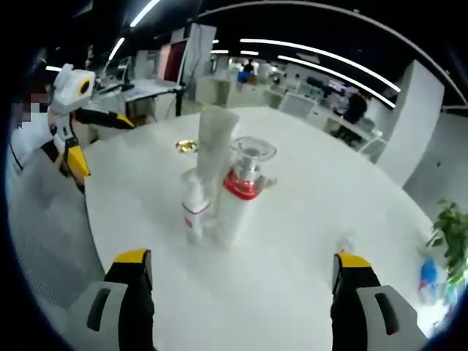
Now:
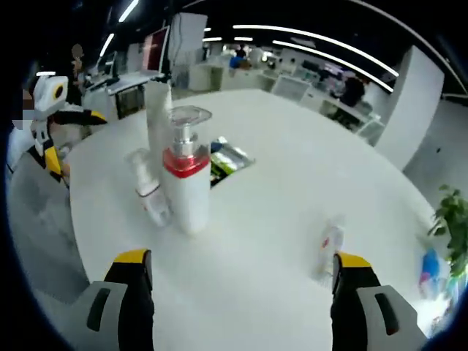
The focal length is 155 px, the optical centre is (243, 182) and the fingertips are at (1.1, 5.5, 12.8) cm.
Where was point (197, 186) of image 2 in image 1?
[252, 208]
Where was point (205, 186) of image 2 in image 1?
[255, 208]
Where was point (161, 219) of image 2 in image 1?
[201, 234]
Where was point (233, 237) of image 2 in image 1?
[263, 250]
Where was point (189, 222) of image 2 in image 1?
[233, 238]
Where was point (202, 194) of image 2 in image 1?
[251, 214]
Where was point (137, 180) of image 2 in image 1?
[191, 198]
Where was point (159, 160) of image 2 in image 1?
[218, 182]
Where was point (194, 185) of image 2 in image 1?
[251, 206]
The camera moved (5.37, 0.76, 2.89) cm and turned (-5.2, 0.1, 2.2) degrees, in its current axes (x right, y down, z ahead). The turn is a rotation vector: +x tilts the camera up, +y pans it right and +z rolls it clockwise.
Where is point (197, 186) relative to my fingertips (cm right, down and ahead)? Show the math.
Same point in image 1: (252, 208)
Lens distortion: small
Corrected for the turn = (252, 208) rotated by (5.2, -0.1, -2.2) degrees = (252, 193)
Shift in x = 252 - 197 = 55 px
Pixels from centre = 252 - 243 = 9 px
Depth = (focal length × move right - pixels from centre × move ahead) / shift = (155 × 5.37 - 9 × 2.89) / 55 = (832.35 - 26.01) / 55 = 806.34 / 55 = 14.7 cm
Right of the camera = (x - centre x) × depth / focal length = (197 - 243) × 14.7 / 155 = -4.4 cm
Down from the camera = (y - centre y) × depth / focal length = (186 - 182) × 14.7 / 155 = 0.4 cm
Offset = (right, down, depth) - fingertips = (-4.4, 0.4, 14.7) - (1.1, 5.5, 12.8) = (-5.5, -5.1, 1.9) cm
Between the fingers? no
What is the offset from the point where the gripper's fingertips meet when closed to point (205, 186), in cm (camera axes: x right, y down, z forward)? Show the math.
Same point in image 1: (255, 208)
Lens distortion: small
Corrected for the turn = (255, 208) rotated by (5.2, -0.1, -2.2) degrees = (255, 193)
Shift in x = 255 - 205 = 50 px
Pixels from centre = 255 - 243 = 12 px
Depth = (focal length × move right - pixels from centre × move ahead) / shift = (155 × 5.37 - 12 × 2.89) / 50 = (832.35 - 34.68) / 50 = 797.67 / 50 = 16.0 cm
Right of the camera = (x - centre x) × depth / focal length = (205 - 243) × 16.0 / 155 = -3.9 cm
Down from the camera = (y - centre y) × depth / focal length = (186 - 182) × 16.0 / 155 = 0.4 cm
Offset = (right, down, depth) - fingertips = (-3.9, 0.4, 16.0) - (1.1, 5.5, 12.8) = (-5.0, -5.1, 3.2) cm
Between the fingers? no
